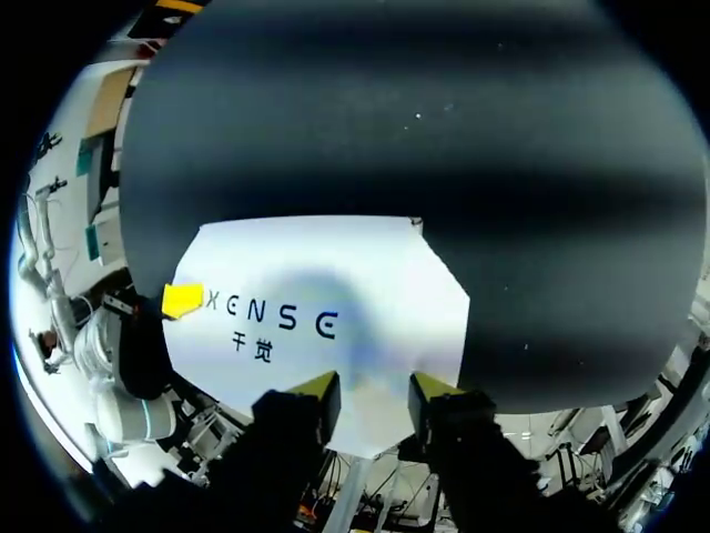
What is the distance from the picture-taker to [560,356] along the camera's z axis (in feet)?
0.535

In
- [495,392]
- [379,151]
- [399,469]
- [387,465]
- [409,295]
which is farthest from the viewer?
[387,465]

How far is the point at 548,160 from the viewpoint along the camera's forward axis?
11.5 cm

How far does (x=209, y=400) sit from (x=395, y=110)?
3096 mm

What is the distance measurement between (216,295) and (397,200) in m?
0.161

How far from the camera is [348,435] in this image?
12.1cm

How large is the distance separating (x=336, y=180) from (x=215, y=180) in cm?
15.2

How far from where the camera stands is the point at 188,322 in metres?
0.161

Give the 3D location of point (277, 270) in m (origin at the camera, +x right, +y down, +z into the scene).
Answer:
(-0.063, -0.010, 0.149)

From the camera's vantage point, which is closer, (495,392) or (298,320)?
(298,320)

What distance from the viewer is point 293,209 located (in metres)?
0.184

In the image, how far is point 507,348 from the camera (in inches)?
6.93

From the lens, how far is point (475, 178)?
13.8 cm

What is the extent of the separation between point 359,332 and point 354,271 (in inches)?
1.40

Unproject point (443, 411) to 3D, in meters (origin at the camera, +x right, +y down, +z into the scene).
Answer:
(0.027, 0.047, 0.074)

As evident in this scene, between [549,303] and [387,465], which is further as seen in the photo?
[387,465]

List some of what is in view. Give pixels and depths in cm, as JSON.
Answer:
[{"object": "lid", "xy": [366, 279], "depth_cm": 13.4}]

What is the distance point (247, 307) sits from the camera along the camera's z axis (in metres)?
0.150
